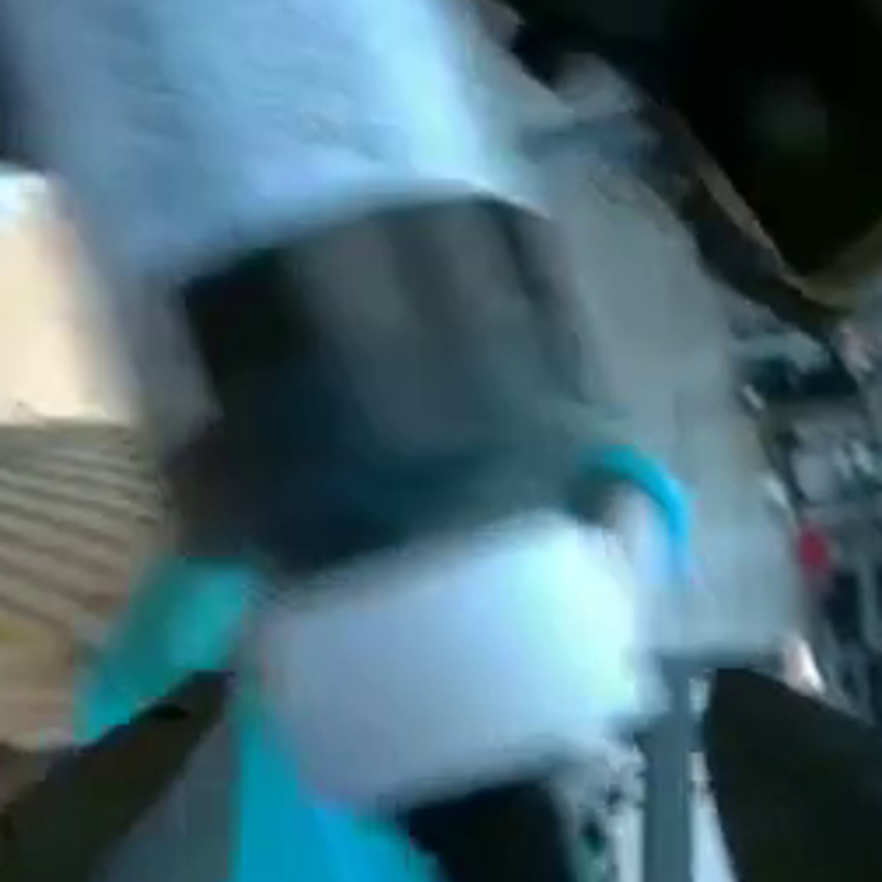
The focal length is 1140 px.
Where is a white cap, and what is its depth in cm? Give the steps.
Position in the image: (456, 673)
Endpoints: (269, 714), (648, 612)
Size in pixels = sqrt((648 - 269)^2 + (714 - 612)^2) = 392 px
Physical size ≈ 2.8 cm
Depth = focal length * physical size / size in pixels = 1140 * 2.8 / 392 = 8.1 cm
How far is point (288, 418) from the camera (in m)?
0.073
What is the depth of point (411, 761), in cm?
7.5
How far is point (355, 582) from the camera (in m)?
0.075
